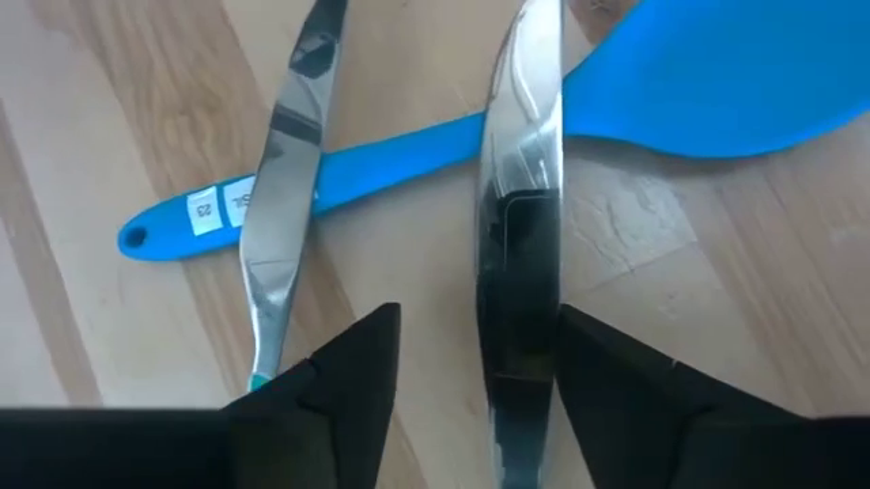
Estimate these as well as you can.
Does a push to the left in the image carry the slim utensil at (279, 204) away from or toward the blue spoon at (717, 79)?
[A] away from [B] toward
A

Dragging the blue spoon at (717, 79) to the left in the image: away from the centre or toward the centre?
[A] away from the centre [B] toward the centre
B

